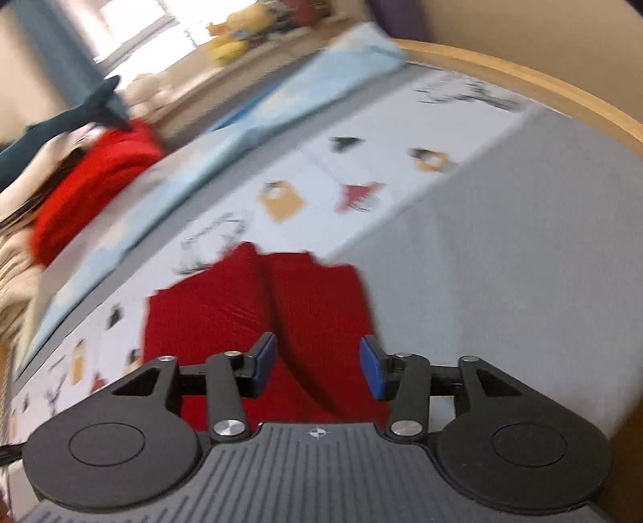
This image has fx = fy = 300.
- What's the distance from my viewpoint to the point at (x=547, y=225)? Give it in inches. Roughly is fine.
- About 11 in from the camera.
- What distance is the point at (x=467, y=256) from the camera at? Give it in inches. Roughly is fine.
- It's 12 in away.
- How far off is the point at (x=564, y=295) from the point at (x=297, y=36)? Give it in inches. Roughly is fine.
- Roughly 54 in in a straight line.
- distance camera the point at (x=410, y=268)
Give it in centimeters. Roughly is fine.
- Maybe 33 cm.
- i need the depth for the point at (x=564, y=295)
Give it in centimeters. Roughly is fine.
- Approximately 23 cm.
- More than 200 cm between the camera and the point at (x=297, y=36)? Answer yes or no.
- no
